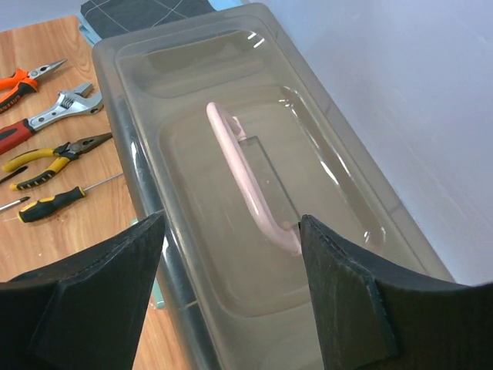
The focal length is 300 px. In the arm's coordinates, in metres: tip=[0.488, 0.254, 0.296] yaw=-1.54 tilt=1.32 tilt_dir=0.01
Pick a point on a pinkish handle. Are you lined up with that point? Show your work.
Pinkish handle: pixel (226, 126)
Where the gripper would land if it went straight down: (226, 252)
Error right in the image ≈ -0.003 m
Error up in the image ≈ 0.074 m
Image right, in the arm's axes = (cos(yaw), sin(yaw)) = (cos(-1.54), sin(-1.54)) = (0.031, -1.000)
Image up, in the arm's axes = (-sin(yaw), cos(yaw)) = (1.000, 0.031)
Move = error right · image right + error up · image up = -0.003 · (0.031, -1.000) + 0.074 · (1.000, 0.031) = (0.074, 0.005) m
New position = tip + move = (0.488, 0.254) + (0.074, 0.005) = (0.562, 0.259) m
Length of the move = √(0.074² + 0.005²) = 0.074 m
Lined up (within 0.02 m)? 0.074 ≥ 0.02, so no
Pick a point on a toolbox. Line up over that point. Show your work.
Toolbox: pixel (232, 146)
Where the gripper would land if it went straight down: (226, 252)
Error right in the image ≈ 0.001 m
Error up in the image ≈ 0.058 m
Image right, in the arm's axes = (cos(yaw), sin(yaw)) = (cos(-1.54), sin(-1.54)) = (0.031, -1.000)
Image up, in the arm's axes = (-sin(yaw), cos(yaw)) = (1.000, 0.031)
Move = error right · image right + error up · image up = 0.001 · (0.031, -1.000) + 0.058 · (1.000, 0.031) = (0.058, 0.001) m
New position = tip + move = (0.488, 0.254) + (0.058, 0.001) = (0.546, 0.255) m
Length of the move = √(0.058² + 0.001²) = 0.058 m
Lined up before moving (within 0.02 m)? 0.058 ≥ 0.02, so no
